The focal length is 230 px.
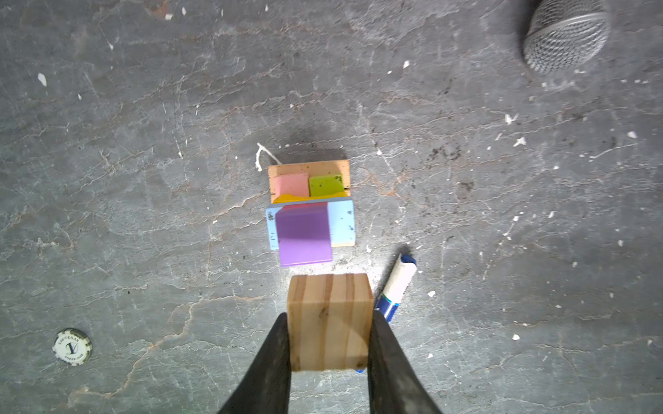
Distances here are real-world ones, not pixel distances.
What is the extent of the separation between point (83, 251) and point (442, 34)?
40.6 centimetres

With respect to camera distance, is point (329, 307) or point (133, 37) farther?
point (133, 37)

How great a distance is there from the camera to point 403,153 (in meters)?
0.23

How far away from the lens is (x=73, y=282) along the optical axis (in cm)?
24.5

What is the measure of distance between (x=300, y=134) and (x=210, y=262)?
0.16 m

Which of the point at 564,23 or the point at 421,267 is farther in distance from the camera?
the point at 421,267

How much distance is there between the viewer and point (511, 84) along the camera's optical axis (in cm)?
21.9

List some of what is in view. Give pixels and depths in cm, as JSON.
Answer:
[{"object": "tan wood cube", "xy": [329, 323], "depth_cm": 8.0}, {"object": "poker chip", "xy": [71, 347], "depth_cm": 25.3}, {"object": "purple block", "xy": [305, 236], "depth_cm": 12.9}]

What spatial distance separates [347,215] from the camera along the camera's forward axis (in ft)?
0.53

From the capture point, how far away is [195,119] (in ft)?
0.72

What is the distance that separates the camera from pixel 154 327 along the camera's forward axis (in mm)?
254

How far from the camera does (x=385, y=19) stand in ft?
0.68

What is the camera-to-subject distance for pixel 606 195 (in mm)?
238

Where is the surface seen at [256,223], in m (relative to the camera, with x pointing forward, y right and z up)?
(0.236, -0.076, -0.026)

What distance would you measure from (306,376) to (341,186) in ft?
0.70

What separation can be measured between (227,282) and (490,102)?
1.026ft

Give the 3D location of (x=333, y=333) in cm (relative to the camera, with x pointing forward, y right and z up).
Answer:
(8.1, 0.1, -4.5)

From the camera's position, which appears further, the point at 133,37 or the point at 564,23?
the point at 133,37
